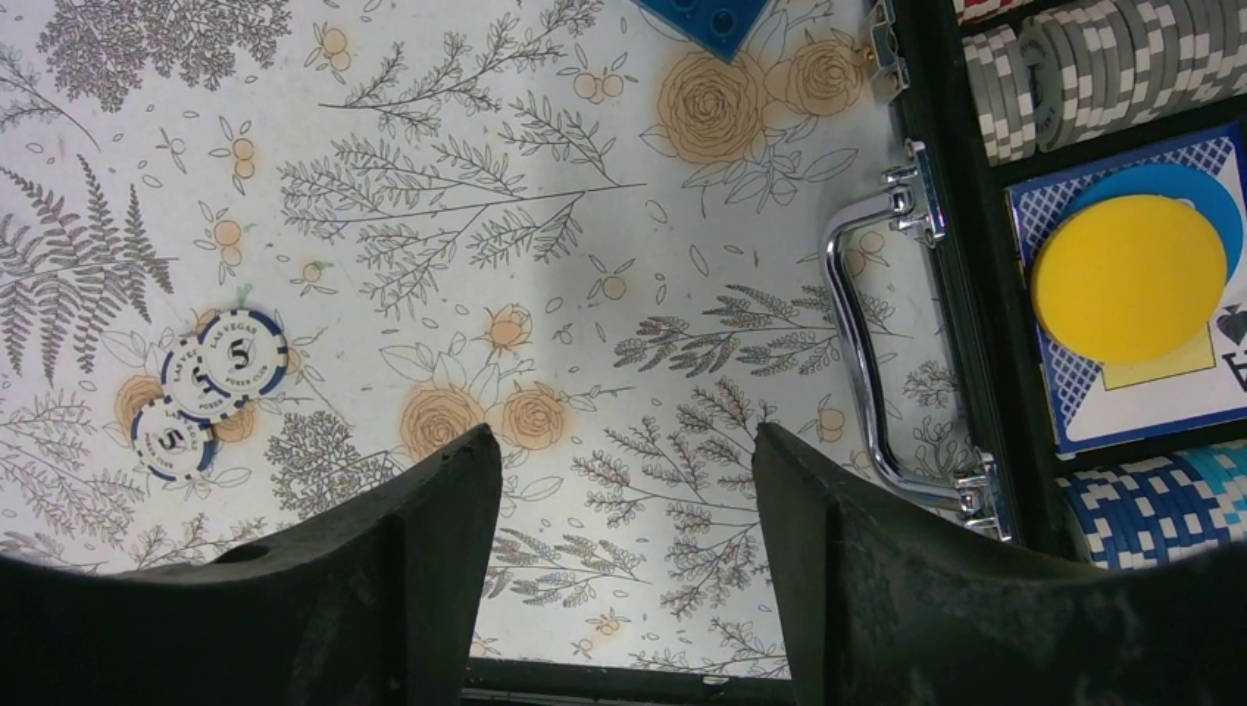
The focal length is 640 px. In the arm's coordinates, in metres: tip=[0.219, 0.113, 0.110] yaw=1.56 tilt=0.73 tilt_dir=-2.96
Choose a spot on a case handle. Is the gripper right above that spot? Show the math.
Case handle: pixel (868, 369)
Going straight down, the gripper lands at: (675, 364)
Error right in the picture ≈ 0.072 m
Error up in the picture ≈ 0.001 m
Picture right, in the arm's axes = (cos(yaw), sin(yaw)) = (cos(1.56), sin(1.56)) = (0.011, 1.000)
Picture up, in the arm's axes = (-sin(yaw), cos(yaw)) = (-1.000, 0.011)
Move = error right × picture right + error up × picture up = 0.072 × (0.011, 1.000) + 0.001 × (-1.000, 0.011) = (0.000, 0.072) m
Goal = tip + move = (0.219, 0.113) + (0.000, 0.072) = (0.219, 0.185) m
Distance to move = √(0.000² + 0.072²) = 0.072 m
Lined up (within 0.02 m)? 0.072 ≥ 0.02, so no
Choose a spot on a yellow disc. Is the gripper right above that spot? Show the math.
Yellow disc: pixel (1128, 277)
Going straight down, the gripper lands at: (675, 364)
Error right in the picture ≈ 0.140 m
Error up in the picture ≈ 0.036 m
Picture right, in the arm's axes = (cos(yaw), sin(yaw)) = (cos(1.56), sin(1.56)) = (0.011, 1.000)
Picture up, in the arm's axes = (-sin(yaw), cos(yaw)) = (-1.000, 0.011)
Move = error right × picture right + error up × picture up = 0.140 × (0.011, 1.000) + 0.036 × (-1.000, 0.011) = (-0.034, 0.140) m
Goal = tip + move = (0.219, 0.113) + (-0.034, 0.140) = (0.185, 0.253) m
Distance to move = √((-0.034)² + 0.140²) = 0.144 m
Lined up (within 0.02 m)? 0.144 ≥ 0.02, so no
